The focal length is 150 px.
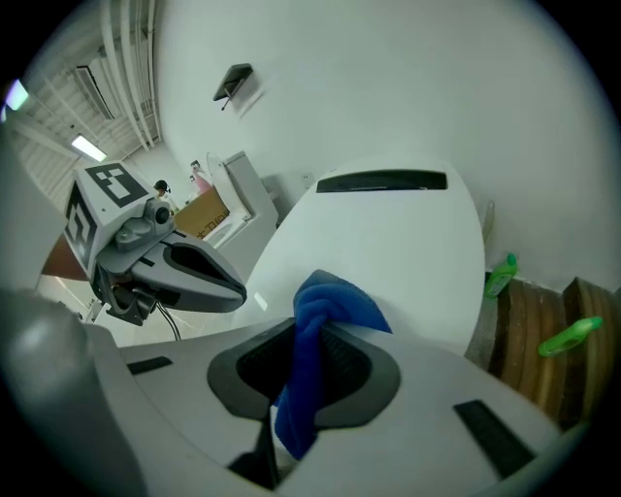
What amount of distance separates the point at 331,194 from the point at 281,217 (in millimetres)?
881

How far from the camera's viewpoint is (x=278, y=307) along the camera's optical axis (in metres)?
0.222

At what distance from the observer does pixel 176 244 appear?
0.123 metres

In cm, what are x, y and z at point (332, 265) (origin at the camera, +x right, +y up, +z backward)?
(3.5, -2.8, -22.6)

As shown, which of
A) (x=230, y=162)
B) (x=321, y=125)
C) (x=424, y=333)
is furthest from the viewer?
(x=230, y=162)

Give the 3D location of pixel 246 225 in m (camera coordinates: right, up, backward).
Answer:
(-0.346, 0.122, -0.764)

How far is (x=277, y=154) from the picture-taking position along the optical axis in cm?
71.1

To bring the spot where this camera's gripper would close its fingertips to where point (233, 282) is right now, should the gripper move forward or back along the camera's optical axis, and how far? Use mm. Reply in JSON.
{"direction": "forward", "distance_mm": 27}

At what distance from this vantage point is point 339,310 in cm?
10.0

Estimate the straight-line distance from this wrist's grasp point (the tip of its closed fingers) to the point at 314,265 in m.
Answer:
0.137

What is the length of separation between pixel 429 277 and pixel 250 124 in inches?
39.57

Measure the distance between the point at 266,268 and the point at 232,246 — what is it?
1.818 ft

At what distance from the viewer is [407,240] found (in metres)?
0.192

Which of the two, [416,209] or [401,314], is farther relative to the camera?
[416,209]

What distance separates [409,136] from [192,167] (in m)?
2.598

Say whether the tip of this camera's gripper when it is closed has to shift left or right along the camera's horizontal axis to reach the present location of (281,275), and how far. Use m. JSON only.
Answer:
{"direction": "left", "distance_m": 0.044}

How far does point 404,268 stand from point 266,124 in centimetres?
84.9

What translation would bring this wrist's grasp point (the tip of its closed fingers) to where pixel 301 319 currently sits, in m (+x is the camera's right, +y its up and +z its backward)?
(0.001, 0.003, 0.010)

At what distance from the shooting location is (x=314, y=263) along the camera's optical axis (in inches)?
9.56

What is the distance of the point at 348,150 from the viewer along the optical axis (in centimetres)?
48.2

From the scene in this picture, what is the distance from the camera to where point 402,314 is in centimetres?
14.4

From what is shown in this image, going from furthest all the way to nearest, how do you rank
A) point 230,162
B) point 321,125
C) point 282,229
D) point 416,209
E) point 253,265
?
point 253,265 → point 230,162 → point 321,125 → point 282,229 → point 416,209

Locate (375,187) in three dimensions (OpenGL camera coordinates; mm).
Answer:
(137, 127, -283)

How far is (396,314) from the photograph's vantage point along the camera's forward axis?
14.7 centimetres

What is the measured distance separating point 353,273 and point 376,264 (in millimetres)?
35

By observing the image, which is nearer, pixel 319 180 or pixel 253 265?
pixel 319 180

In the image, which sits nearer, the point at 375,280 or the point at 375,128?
the point at 375,280
